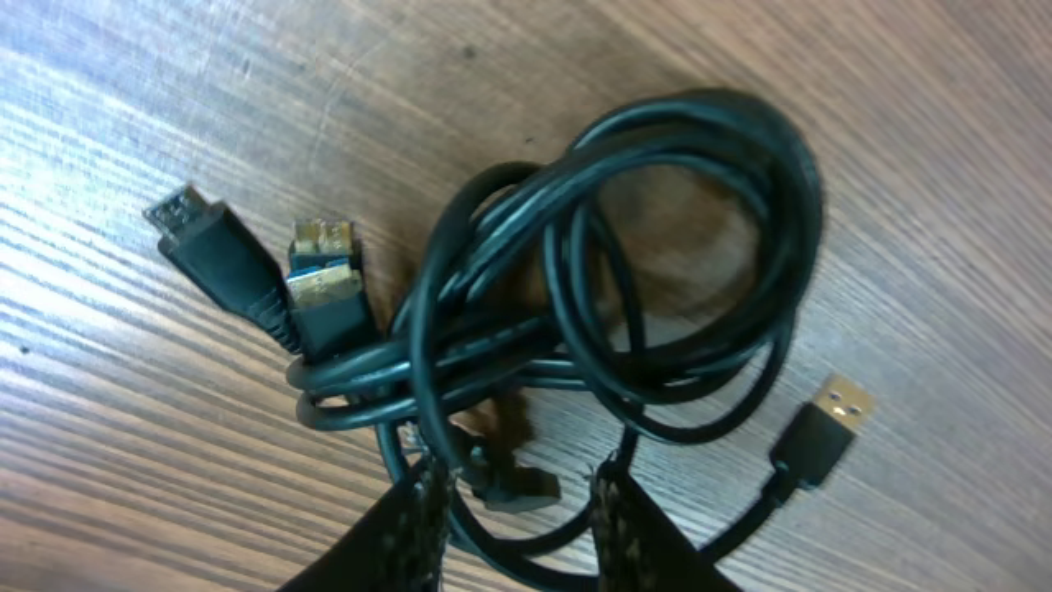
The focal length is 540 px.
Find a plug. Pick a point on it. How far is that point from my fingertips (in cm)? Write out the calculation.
Where the fingertips would meet: pixel (521, 486), depth ≈ 9.5 cm
Plug: pixel (209, 245), depth ≈ 10.6 cm
Ahead = object depth - fingertip depth = 10.6 - 9.5 = 1.1 cm
Right of the fingertips ≈ -6.2 cm
Down from the fingertips ≈ -4.4 cm
Total distance = √(ahead² + right² + down²) = √(1.1² + (-6.2)² + (-4.4)²) = 7.7 cm
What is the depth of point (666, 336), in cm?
18.1
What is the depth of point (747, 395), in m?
0.186
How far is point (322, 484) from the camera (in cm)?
18.9
